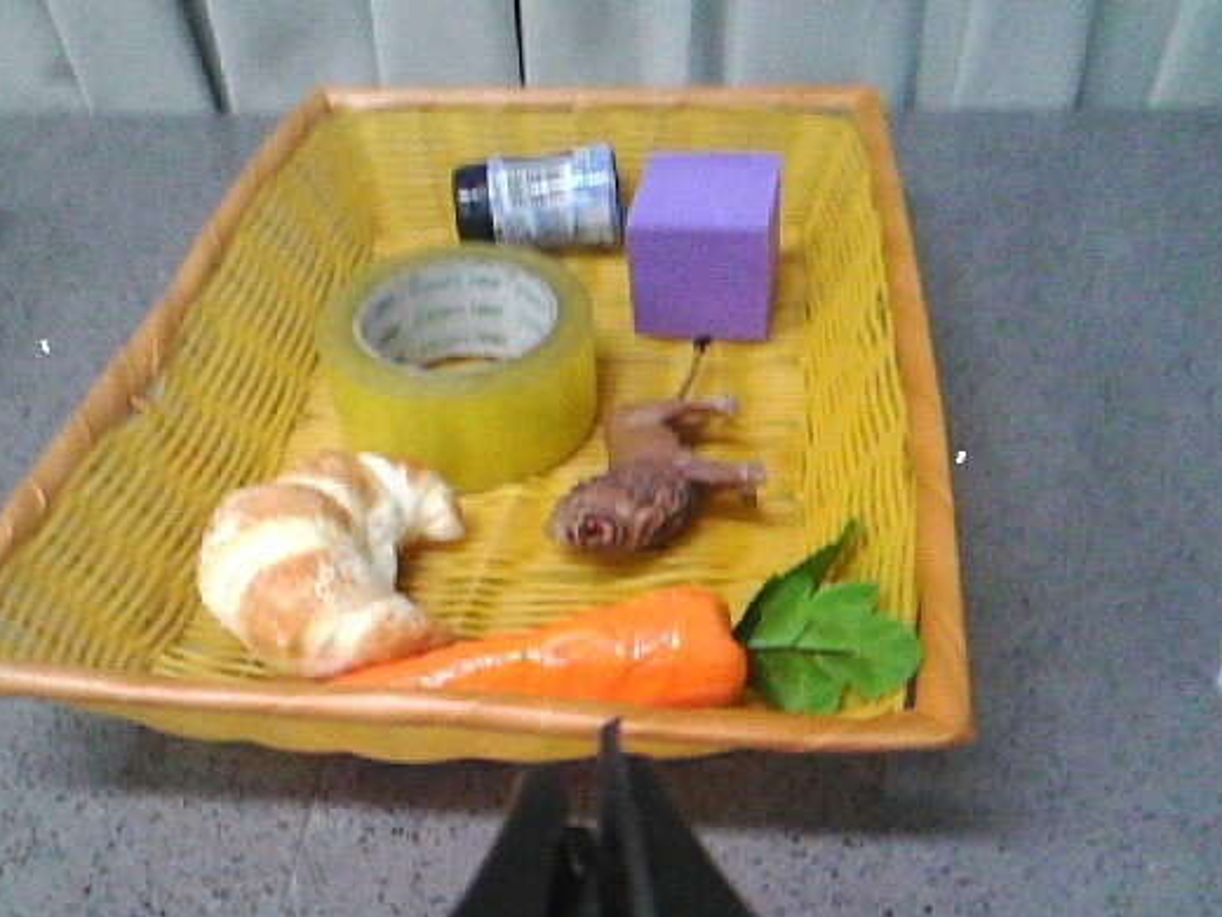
how wide is the tape at (454, 351), more than 130 mm? Reply YES or NO.

NO

How far is the tape at (454, 351) from me, looking through this camera, in millimetres?

516 mm

Estimate the real-world distance between the tape at (454, 351) and the yellow basket at (74, 605). I need it in millimetres.

208 mm

